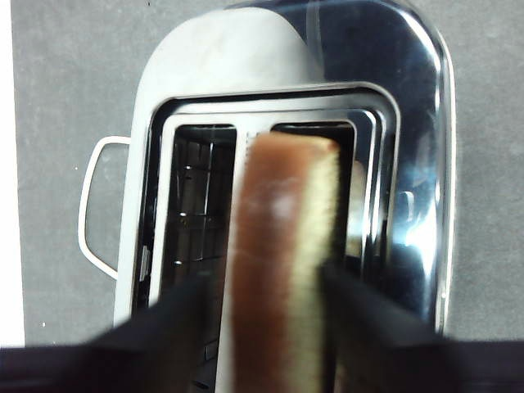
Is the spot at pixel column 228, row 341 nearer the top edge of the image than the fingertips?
no
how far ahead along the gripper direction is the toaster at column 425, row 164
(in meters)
approximately 0.010 m
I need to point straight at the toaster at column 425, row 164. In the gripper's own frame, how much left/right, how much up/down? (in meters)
right by 0.054 m; up by 0.037 m
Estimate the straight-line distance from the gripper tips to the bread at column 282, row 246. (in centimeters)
approximately 1.1 cm
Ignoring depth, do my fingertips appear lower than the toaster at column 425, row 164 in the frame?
yes
